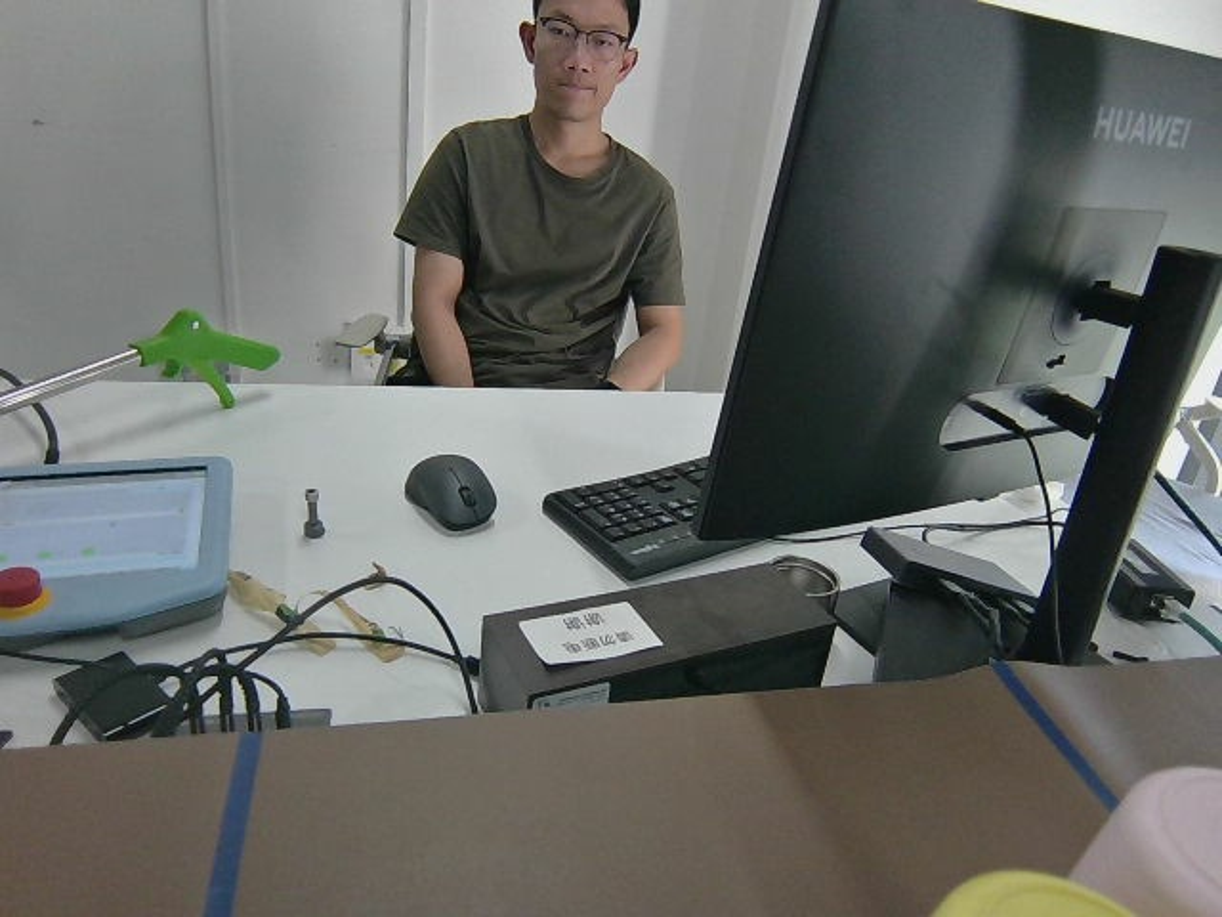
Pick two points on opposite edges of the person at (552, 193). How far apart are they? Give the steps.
Real size ≈ 45.9 cm
Endpoints: (413, 191), (673, 196)
Size in pixels = √((673 - 413)² + (196 - 191)²) = 260 px
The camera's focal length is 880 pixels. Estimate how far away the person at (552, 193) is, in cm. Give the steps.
Depth = focal length · real size / size in pixels = 880 · 45.9 / 260 = 155.4 cm
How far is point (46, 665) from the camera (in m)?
0.569
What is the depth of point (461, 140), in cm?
151.5
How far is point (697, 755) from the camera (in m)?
0.424
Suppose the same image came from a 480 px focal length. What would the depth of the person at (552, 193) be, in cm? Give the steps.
Depth = focal length · real size / size in pixels = 480 · 45.9 / 260 = 84.7 cm
